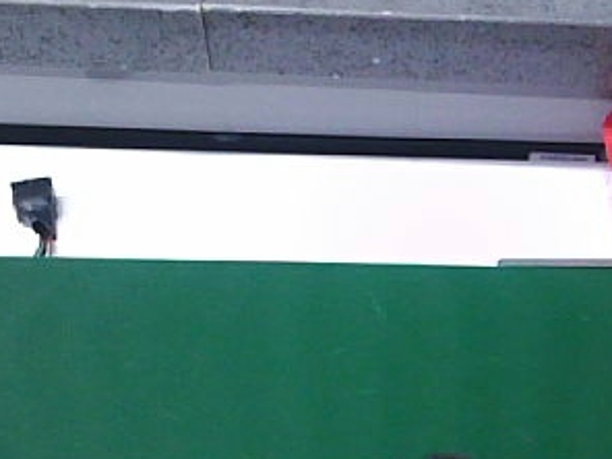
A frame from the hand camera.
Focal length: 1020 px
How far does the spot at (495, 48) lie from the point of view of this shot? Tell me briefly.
Around 52.2cm.

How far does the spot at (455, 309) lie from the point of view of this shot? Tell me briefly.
Around 38.9cm.

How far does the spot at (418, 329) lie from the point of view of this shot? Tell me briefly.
Around 38.1cm.

